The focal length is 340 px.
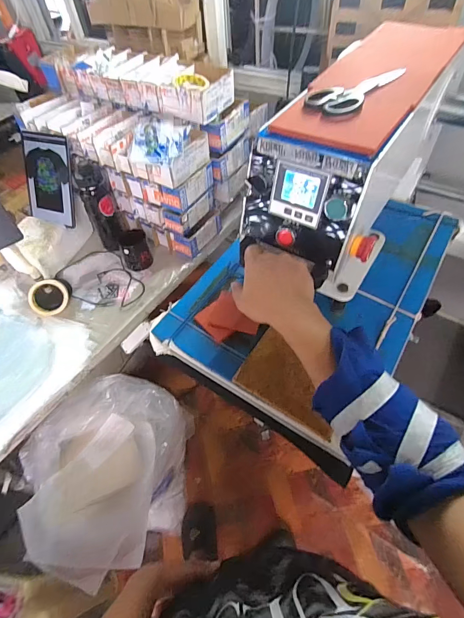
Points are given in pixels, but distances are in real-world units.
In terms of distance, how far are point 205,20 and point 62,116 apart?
1.832 ft

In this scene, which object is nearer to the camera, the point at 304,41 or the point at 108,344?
the point at 108,344

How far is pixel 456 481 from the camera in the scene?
288 millimetres

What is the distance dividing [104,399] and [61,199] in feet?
2.17

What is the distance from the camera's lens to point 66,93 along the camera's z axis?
1.04 m

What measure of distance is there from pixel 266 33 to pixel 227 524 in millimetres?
1769

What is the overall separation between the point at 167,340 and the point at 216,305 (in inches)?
4.52

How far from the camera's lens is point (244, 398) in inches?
22.87

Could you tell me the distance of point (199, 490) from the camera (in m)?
1.36

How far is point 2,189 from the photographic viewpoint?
1.45 m

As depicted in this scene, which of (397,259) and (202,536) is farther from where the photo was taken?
(202,536)

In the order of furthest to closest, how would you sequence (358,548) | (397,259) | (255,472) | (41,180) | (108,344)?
(255,472)
(358,548)
(41,180)
(108,344)
(397,259)

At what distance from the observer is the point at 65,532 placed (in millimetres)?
888

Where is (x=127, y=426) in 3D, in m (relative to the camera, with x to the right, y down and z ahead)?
(-0.348, 0.388, 1.134)

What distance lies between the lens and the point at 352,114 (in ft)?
1.38

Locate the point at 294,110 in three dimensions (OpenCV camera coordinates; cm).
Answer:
(8.2, -26.1, 43.7)

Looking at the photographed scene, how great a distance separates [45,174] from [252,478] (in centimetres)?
131.0

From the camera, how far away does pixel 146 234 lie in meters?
1.08

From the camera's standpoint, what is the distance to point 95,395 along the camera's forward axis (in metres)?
1.16

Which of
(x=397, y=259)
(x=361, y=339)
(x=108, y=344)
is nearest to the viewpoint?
(x=361, y=339)

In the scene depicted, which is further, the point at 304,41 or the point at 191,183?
the point at 304,41

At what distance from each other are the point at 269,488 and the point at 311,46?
1.87 metres

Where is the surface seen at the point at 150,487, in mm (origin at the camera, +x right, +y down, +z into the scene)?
(-235, 511, 992)
